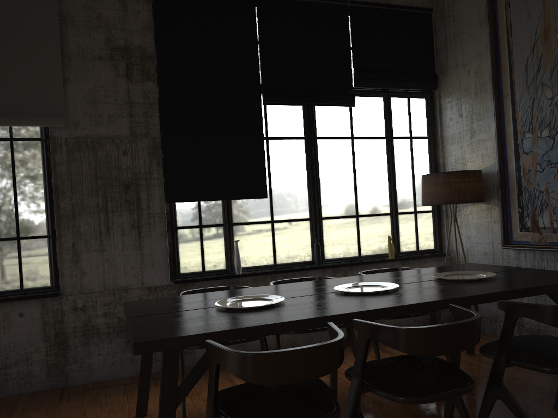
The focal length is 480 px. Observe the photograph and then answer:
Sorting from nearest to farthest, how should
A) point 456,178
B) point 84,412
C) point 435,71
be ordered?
point 84,412, point 456,178, point 435,71

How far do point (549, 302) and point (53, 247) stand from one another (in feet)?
17.7

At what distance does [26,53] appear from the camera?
4.97m

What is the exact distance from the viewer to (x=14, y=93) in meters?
4.93

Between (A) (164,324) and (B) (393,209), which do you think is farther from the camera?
(B) (393,209)

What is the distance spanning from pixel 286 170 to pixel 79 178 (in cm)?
242

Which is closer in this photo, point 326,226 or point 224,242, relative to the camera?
point 224,242

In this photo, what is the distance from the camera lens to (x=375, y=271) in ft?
17.8

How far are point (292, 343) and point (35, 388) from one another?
287cm

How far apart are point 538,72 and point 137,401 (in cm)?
517

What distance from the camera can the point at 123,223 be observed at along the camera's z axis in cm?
531

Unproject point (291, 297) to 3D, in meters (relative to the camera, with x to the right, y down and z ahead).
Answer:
(0.10, 0.58, 3.78)

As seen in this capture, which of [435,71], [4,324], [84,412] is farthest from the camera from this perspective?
[435,71]

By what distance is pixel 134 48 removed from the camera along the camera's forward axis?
5370 mm

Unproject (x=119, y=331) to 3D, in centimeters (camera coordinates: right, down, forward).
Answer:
(-174, 117, 528)

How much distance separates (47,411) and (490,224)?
5290 millimetres

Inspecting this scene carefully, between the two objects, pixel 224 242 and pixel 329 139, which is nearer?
pixel 224 242

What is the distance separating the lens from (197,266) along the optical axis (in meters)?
5.68

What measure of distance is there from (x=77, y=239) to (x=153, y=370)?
167 cm

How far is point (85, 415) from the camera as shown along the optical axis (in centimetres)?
428

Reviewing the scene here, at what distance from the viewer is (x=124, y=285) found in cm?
530

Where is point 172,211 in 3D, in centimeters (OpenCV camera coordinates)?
(-122, -14, 555)

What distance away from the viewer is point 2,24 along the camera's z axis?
4904 millimetres
